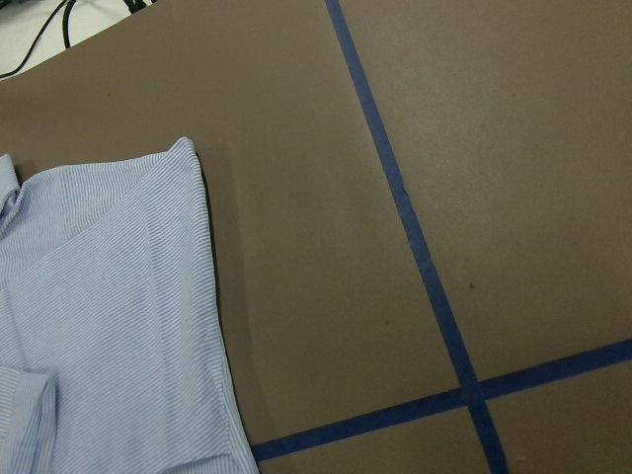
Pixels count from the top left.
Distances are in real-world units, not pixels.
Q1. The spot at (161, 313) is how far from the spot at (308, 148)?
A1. ~0.158 meters

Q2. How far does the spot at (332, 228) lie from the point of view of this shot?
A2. ~0.310 meters

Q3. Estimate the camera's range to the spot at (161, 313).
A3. ~0.321 meters

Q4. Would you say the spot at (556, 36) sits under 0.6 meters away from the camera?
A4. yes

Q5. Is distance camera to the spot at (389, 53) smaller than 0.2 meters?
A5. no

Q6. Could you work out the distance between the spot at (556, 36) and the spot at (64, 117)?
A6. ~0.412 meters

